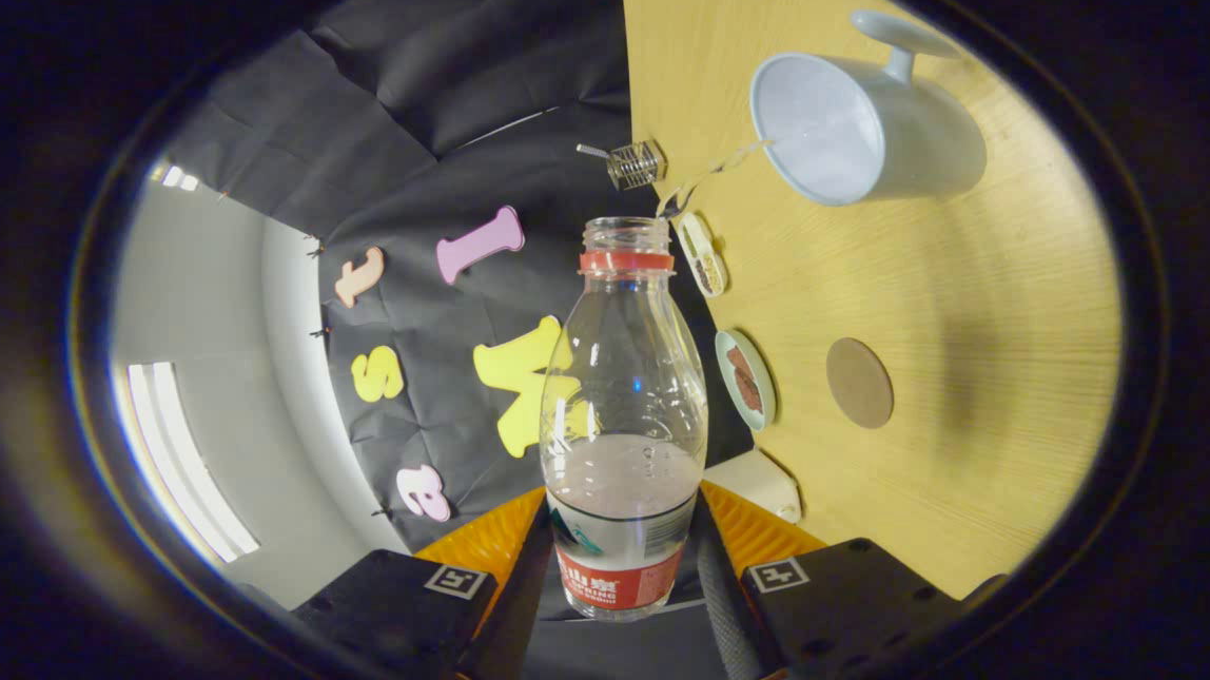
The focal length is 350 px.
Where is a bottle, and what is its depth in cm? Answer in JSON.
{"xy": [623, 395], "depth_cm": 9.8}
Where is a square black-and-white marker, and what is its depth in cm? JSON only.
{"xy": [778, 575], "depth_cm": 6.1}
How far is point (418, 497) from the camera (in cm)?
99.0
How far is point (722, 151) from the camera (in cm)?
35.3
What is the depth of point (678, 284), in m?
0.778
